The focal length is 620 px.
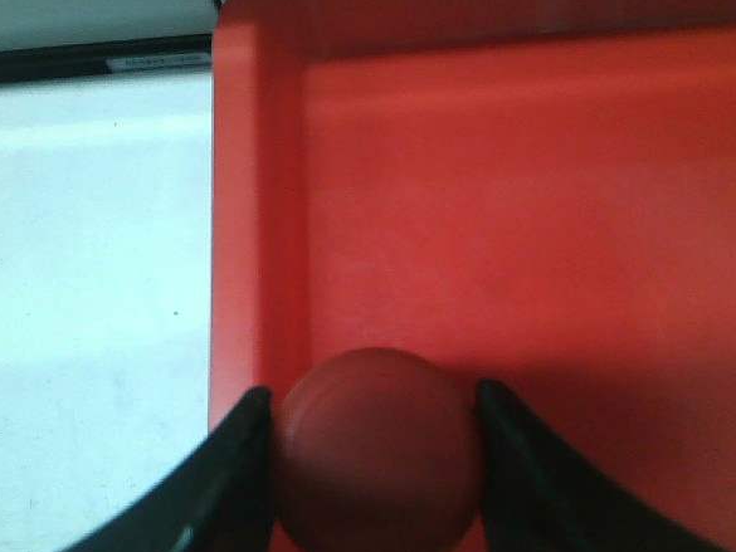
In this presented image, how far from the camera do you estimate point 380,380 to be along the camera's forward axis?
0.110 m

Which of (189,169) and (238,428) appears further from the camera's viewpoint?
(189,169)

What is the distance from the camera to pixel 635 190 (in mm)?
205

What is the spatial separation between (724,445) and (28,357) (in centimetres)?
21.5

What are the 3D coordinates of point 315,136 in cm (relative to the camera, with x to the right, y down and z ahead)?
(-1.9, -4.9, 21.6)

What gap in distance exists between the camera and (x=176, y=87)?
0.228m

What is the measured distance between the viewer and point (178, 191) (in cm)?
21.6

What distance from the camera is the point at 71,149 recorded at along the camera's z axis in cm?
22.3

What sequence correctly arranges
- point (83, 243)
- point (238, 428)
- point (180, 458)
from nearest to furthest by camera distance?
point (238, 428)
point (180, 458)
point (83, 243)

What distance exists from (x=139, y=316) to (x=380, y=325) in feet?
0.260

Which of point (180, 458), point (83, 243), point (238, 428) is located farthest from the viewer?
point (83, 243)

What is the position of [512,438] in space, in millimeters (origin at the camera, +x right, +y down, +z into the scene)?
(21, 24, 91)

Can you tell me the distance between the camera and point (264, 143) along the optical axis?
0.190 meters

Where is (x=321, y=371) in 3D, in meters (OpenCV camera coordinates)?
(-0.009, 0.017, 0.114)

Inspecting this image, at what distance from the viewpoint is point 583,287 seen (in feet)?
0.646

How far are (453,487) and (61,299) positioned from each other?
0.159 m

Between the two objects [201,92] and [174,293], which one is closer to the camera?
[174,293]

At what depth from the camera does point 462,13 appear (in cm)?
20.6

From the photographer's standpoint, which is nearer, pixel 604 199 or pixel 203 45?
pixel 604 199

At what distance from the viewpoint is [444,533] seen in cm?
10.0

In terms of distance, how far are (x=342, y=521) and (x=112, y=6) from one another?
0.615 ft

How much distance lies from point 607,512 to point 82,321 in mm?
180

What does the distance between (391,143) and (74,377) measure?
129mm
